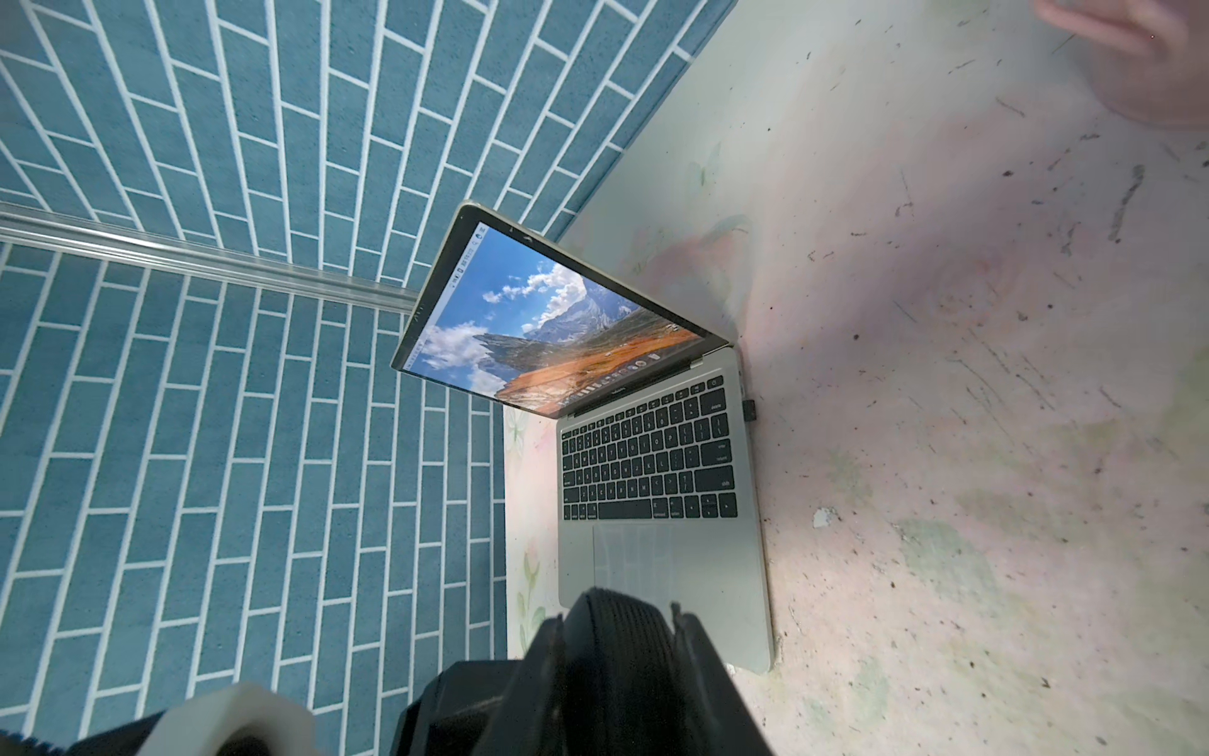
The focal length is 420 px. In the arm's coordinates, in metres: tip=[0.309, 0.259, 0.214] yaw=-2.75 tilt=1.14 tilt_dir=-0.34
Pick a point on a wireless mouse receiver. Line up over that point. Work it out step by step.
Wireless mouse receiver: pixel (749, 408)
Going straight down, the gripper lands at: (614, 633)
Error right in the picture ≈ -0.122 m (measured in the arm's xy plane; from this camera angle, the point appears right of the landing spot)
Error up in the picture ≈ 0.081 m
Picture right, in the arm's axes = (cos(yaw), sin(yaw)) = (cos(-2.75), sin(-2.75)) = (-0.924, -0.382)
Picture up, in the arm's axes = (-sin(yaw), cos(yaw)) = (0.382, -0.924)
Move = error right · picture right + error up · picture up = -0.122 · (-0.924, -0.382) + 0.081 · (0.382, -0.924) = (0.144, -0.028) m
Goal = tip + move = (0.309, 0.259) + (0.144, -0.028) = (0.453, 0.231) m
Distance to move = √(0.144² + (-0.028)²) = 0.147 m
Lined up before the move (within 0.02 m)? 0.147 ≥ 0.02, so no
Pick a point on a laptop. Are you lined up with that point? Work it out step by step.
Laptop: pixel (655, 470)
Going straight down, the gripper lands at: (614, 633)
Error right in the picture ≈ -0.230 m (measured in the arm's xy plane; from this camera angle, the point appears right of the landing spot)
Error up in the picture ≈ 0.041 m
Picture right, in the arm's axes = (cos(yaw), sin(yaw)) = (cos(-2.75), sin(-2.75)) = (-0.924, -0.382)
Picture up, in the arm's axes = (-sin(yaw), cos(yaw)) = (0.382, -0.924)
Move = error right · picture right + error up · picture up = -0.230 · (-0.924, -0.382) + 0.041 · (0.382, -0.924) = (0.228, 0.050) m
Goal = tip + move = (0.309, 0.259) + (0.228, 0.050) = (0.537, 0.309) m
Distance to move = √(0.228² + 0.050²) = 0.233 m
Lined up (within 0.02 m)? 0.233 ≥ 0.02, so no
